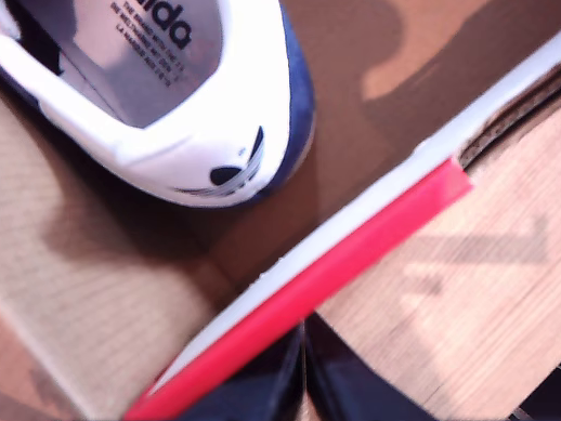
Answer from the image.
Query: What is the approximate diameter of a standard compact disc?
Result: About 12 centimetres
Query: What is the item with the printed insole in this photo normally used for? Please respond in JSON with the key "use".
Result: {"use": "Worn on the foot for walking, sport or casual wear"}
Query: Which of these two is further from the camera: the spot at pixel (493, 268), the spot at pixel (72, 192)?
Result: The spot at pixel (493, 268).
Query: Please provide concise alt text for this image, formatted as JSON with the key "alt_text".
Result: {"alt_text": "Close-up view of a white and blue Adidas shoe inside a cardboard box with a red and white edge"}
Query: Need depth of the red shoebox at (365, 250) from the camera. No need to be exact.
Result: 8 cm.
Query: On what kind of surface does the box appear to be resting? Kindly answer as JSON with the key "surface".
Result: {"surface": "A light brown surface with a wood grain"}
